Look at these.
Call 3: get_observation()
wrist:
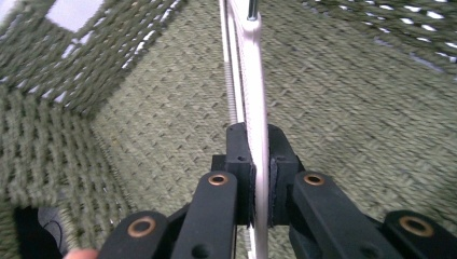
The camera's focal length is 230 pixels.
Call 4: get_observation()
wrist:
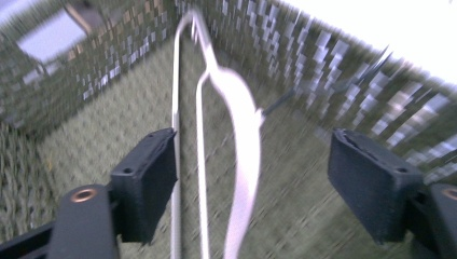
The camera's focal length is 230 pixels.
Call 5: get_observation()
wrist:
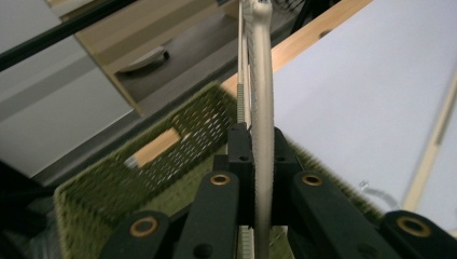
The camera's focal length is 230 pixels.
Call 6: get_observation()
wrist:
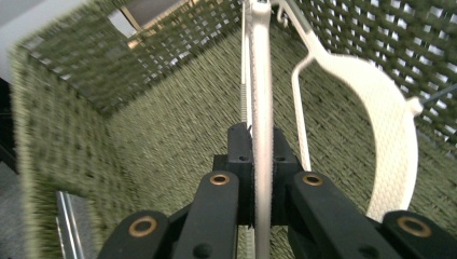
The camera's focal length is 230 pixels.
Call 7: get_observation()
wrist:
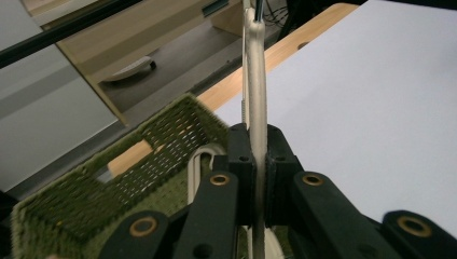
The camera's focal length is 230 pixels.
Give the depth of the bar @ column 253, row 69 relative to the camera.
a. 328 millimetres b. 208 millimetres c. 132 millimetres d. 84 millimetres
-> d
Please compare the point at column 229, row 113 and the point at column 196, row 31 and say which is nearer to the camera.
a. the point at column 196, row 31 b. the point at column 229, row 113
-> b
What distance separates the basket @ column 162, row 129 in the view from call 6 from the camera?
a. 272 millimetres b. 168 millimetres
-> a
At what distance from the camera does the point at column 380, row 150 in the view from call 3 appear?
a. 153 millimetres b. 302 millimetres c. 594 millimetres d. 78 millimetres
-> a
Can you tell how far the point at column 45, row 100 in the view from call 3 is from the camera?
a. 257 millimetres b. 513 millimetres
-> a
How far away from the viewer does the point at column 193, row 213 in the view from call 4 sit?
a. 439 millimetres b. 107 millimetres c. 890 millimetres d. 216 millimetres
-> d
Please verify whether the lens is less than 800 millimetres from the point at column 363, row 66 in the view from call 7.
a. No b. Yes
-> b
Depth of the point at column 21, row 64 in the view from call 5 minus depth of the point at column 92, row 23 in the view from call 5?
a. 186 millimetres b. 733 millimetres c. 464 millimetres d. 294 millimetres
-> a
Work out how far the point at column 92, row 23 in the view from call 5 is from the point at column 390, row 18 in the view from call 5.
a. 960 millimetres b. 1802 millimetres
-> a
